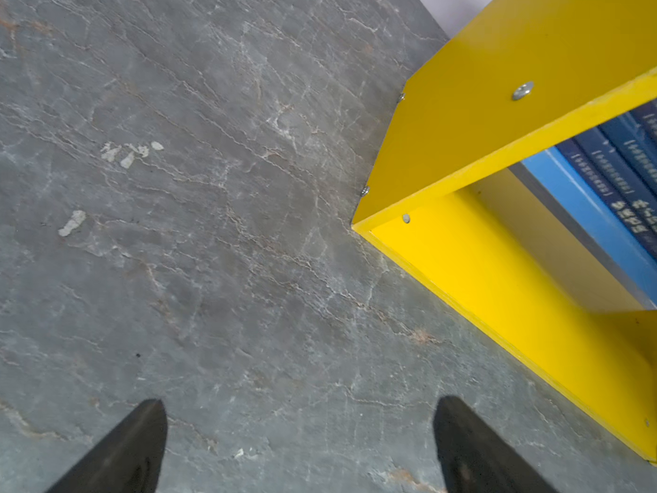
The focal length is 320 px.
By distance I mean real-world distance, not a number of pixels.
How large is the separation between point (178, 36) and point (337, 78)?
0.149m

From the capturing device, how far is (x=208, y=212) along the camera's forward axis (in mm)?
213

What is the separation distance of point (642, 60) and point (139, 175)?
250 mm

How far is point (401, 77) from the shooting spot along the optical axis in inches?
14.52

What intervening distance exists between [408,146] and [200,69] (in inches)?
6.92

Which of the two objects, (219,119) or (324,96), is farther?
(324,96)

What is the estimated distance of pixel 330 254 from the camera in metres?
0.261

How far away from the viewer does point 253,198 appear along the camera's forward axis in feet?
0.767

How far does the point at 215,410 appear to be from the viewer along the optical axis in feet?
0.621

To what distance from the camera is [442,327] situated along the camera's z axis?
1.020 ft

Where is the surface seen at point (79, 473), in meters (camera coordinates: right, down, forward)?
(-0.051, 0.044, 0.061)

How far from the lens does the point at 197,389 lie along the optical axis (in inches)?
7.32

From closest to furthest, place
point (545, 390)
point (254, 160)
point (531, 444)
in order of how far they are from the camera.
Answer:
point (254, 160) < point (531, 444) < point (545, 390)

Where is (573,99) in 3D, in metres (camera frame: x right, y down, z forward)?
(0.107, -0.061, 0.152)

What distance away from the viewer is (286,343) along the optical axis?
0.734ft

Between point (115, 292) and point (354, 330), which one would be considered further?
point (354, 330)

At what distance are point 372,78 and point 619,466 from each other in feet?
1.650
